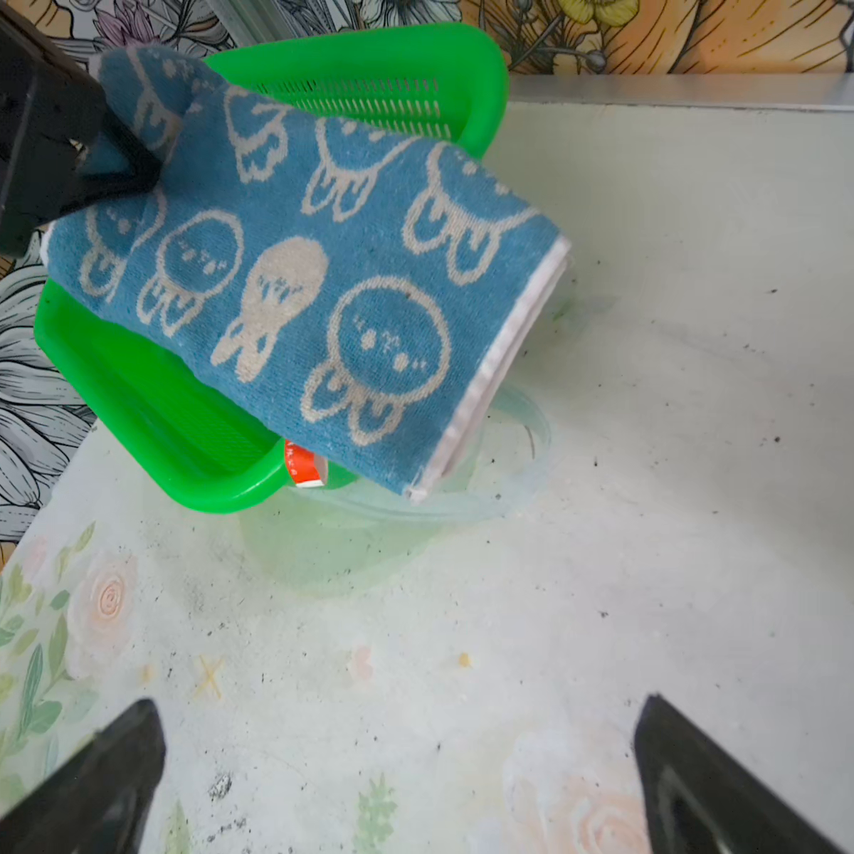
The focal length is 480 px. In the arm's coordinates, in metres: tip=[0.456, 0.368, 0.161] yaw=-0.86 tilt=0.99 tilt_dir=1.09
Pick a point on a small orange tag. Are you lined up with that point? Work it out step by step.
Small orange tag: at (308, 467)
Spot straight below the gripper: (558, 699)
Offset right in the picture: about -0.078 m
Offset up in the picture: about 0.090 m
Picture right, in the arm's axes = (cos(yaw), sin(yaw)) = (cos(-0.86), sin(-0.86)) = (0.652, -0.758)
Picture up, in the arm's axes = (-sin(yaw), cos(yaw)) = (0.758, 0.652)
Move = offset right * picture right + offset up * picture up = -0.078 * (0.652, -0.758) + 0.090 * (0.758, 0.652) = (0.017, 0.118) m
New position = tip + move = (0.456, 0.368) + (0.017, 0.118) = (0.473, 0.486) m
Length of the move = sqrt(0.017^2 + 0.118^2) = 0.119 m
Lined up (within 0.02 m)? 0.119 >= 0.02, so no
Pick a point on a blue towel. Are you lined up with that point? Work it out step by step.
Blue towel: at (341, 271)
Spot straight below the gripper: (558, 699)
Offset right in the picture: about -0.048 m
Offset up in the picture: about 0.164 m
Picture right, in the arm's axes = (cos(yaw), sin(yaw)) = (cos(-0.86), sin(-0.86)) = (0.652, -0.758)
Picture up, in the arm's axes = (-sin(yaw), cos(yaw)) = (0.758, 0.652)
Move = offset right * picture right + offset up * picture up = -0.048 * (0.652, -0.758) + 0.164 * (0.758, 0.652) = (0.093, 0.143) m
New position = tip + move = (0.456, 0.368) + (0.093, 0.143) = (0.549, 0.511) m
Length of the move = sqrt(0.093^2 + 0.143^2) = 0.171 m
Lined up (within 0.02 m)? 0.171 >= 0.02, so no
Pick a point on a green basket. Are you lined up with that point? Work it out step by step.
Green basket: at (422, 81)
Spot straight below the gripper: (558, 699)
Offset right in the picture: about -0.013 m
Offset up in the picture: about 0.296 m
Picture right, in the arm's axes = (cos(yaw), sin(yaw)) = (cos(-0.86), sin(-0.86)) = (0.652, -0.758)
Picture up, in the arm's axes = (-sin(yaw), cos(yaw)) = (0.758, 0.652)
Move = offset right * picture right + offset up * picture up = -0.013 * (0.652, -0.758) + 0.296 * (0.758, 0.652) = (0.216, 0.203) m
New position = tip + move = (0.456, 0.368) + (0.216, 0.203) = (0.672, 0.571) m
Length of the move = sqrt(0.216^2 + 0.203^2) = 0.296 m
Lined up (within 0.02 m)? 0.296 >= 0.02, so no
